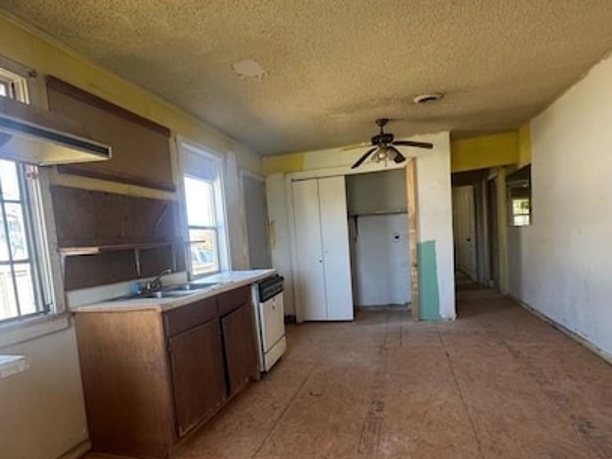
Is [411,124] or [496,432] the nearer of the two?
[496,432]

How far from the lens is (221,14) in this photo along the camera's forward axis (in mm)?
2210

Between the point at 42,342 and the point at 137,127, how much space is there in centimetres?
168

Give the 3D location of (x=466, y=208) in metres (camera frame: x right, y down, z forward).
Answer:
(3.61, -0.41, 9.20)

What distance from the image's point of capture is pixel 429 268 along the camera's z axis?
514 cm

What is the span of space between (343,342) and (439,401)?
1750mm

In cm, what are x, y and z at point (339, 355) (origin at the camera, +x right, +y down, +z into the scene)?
(33, 129, 384)

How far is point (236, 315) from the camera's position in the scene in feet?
9.87

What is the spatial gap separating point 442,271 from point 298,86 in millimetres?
3058

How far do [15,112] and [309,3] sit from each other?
150 centimetres

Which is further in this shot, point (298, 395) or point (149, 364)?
point (298, 395)

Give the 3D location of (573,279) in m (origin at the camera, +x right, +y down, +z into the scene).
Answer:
(2.62, 0.52, 3.97)

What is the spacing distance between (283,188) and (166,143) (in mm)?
2435

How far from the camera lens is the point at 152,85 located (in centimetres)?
304

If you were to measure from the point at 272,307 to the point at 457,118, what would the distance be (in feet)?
9.67

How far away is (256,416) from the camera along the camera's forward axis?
257 centimetres

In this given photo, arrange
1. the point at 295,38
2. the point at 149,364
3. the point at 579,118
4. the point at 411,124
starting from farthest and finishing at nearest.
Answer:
the point at 411,124
the point at 579,118
the point at 295,38
the point at 149,364

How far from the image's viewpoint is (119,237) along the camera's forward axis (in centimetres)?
265

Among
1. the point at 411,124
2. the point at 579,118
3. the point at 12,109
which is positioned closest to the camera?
the point at 12,109

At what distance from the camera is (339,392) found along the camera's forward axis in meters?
2.93

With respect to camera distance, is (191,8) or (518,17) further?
(518,17)

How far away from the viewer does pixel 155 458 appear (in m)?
2.07

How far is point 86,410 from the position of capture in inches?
85.9
